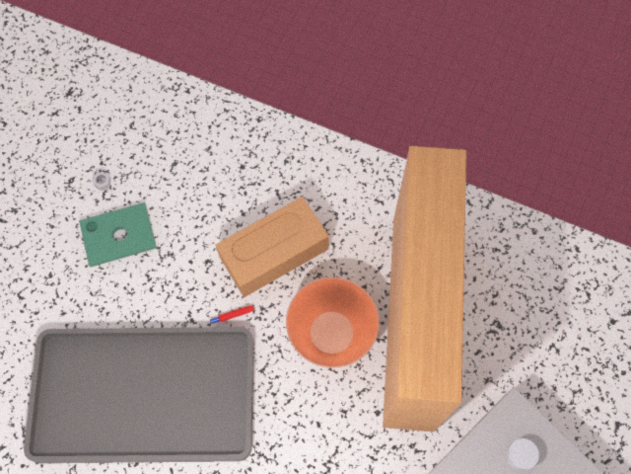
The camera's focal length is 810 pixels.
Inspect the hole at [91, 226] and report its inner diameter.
~1.4 cm
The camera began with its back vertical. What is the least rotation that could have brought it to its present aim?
~69 deg
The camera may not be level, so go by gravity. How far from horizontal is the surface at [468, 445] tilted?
~0 deg
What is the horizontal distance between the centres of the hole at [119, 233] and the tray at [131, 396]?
~19.7 cm
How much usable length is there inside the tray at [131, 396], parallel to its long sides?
~23.4 cm
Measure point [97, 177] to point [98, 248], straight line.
~9.5 cm
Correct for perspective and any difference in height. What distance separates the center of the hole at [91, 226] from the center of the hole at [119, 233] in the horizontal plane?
~3.6 cm
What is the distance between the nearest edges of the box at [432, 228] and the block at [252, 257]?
~7.6 cm
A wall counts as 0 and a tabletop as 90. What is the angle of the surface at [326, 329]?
~90 deg
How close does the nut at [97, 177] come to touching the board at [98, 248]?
~3.5 cm
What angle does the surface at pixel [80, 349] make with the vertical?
~90 deg
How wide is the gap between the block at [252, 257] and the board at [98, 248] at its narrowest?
~7.7 cm
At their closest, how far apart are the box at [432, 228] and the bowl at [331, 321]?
~1.3 cm
